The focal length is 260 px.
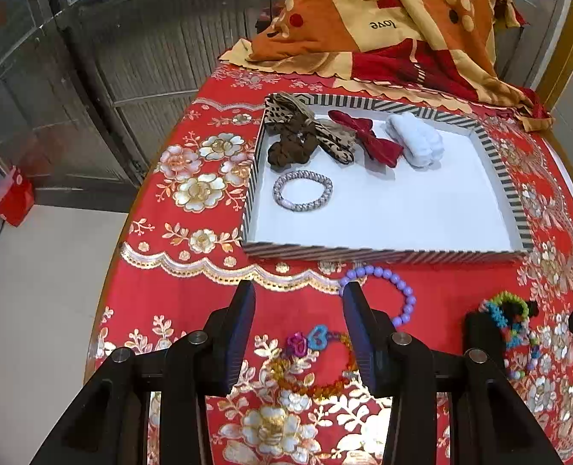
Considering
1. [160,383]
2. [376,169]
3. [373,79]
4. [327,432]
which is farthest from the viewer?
[373,79]

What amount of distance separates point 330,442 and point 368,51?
2.004 ft

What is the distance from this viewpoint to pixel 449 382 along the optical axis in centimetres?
6.1

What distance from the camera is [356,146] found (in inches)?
12.69

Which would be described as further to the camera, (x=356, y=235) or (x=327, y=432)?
(x=356, y=235)

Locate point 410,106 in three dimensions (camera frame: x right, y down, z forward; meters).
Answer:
(0.177, -0.180, 0.317)

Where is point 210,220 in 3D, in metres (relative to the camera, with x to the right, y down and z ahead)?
(-0.082, -0.012, 0.280)

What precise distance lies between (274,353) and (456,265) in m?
0.21

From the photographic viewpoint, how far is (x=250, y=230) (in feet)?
0.83

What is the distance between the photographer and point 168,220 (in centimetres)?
27.9

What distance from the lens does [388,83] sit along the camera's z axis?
1.298 feet

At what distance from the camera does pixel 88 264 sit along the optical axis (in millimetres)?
1178

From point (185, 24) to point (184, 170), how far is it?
2.038ft

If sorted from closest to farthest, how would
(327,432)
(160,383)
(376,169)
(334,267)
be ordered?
(160,383) → (327,432) → (334,267) → (376,169)

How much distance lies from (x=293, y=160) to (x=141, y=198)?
0.610 feet

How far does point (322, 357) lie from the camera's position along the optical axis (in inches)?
8.28

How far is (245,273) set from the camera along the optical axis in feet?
0.82

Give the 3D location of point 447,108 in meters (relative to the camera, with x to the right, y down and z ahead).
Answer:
(0.291, -0.225, 0.378)

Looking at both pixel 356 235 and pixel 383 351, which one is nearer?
pixel 383 351

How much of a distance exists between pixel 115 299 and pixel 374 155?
32.1 cm

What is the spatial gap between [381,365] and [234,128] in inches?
14.03

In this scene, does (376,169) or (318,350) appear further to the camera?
(376,169)

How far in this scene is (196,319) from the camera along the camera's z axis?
0.23 m
